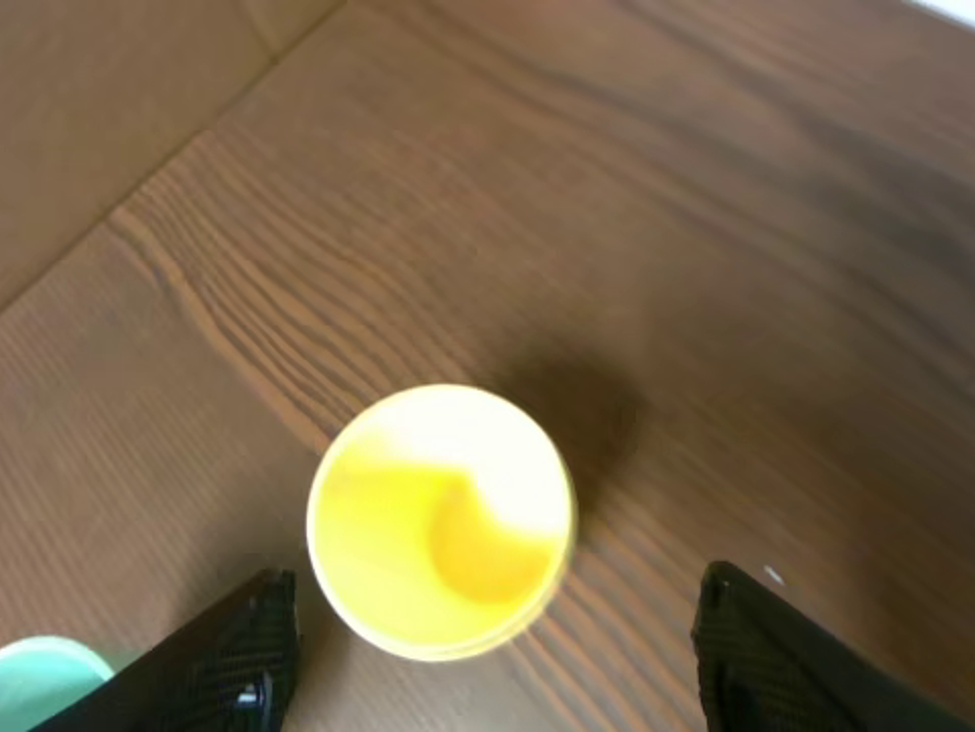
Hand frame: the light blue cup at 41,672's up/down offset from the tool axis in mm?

107 down

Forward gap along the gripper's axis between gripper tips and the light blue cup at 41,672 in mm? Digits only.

73

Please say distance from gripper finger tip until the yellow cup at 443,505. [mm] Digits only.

173

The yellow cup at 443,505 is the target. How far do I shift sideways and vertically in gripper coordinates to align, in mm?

15 left / 95 down

